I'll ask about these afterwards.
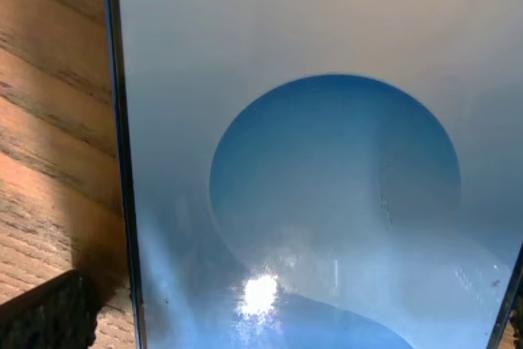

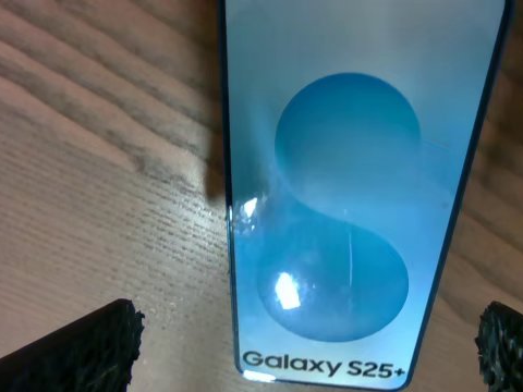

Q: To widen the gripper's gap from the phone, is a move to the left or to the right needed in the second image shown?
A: left
